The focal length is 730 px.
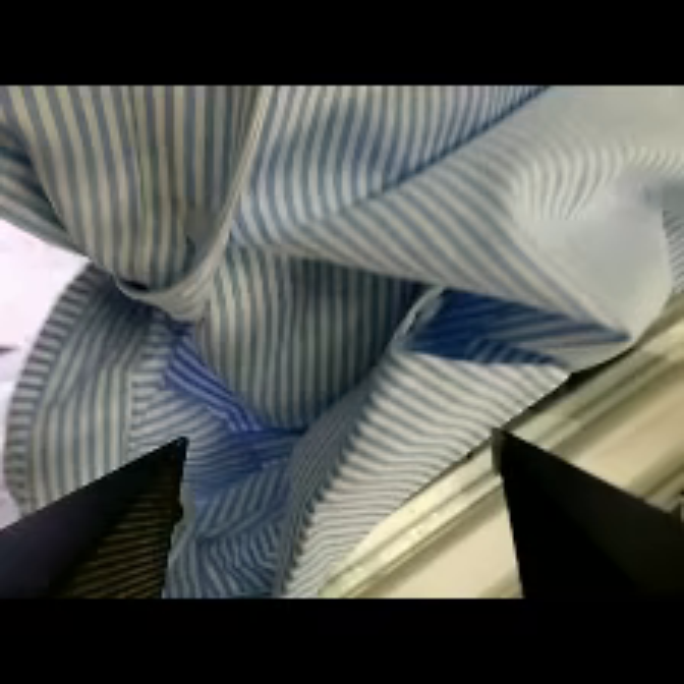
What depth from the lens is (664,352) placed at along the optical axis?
49.0cm

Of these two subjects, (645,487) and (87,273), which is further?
(645,487)

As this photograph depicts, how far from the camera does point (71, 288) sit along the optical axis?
24.9 centimetres

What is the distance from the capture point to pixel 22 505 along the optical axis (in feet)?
0.872

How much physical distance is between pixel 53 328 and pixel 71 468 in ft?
0.168

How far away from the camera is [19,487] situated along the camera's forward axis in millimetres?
261

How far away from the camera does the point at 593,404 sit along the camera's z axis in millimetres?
466

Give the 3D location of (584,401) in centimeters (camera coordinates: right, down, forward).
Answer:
(16.6, 3.0, 45.8)

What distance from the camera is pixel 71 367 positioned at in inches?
10.10

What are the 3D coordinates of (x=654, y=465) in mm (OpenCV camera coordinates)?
(246, 82, 537)

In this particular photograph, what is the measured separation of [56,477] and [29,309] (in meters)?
0.062

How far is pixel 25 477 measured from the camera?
0.857 ft

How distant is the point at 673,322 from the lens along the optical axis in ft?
1.582

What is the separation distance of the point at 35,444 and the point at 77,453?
1.5 cm

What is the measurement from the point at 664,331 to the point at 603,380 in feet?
0.196

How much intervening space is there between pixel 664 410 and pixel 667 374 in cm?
3.4

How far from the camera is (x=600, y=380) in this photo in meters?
0.461

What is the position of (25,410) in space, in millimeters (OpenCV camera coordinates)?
(-101, 20, 254)

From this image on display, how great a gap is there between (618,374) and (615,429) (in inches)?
1.67
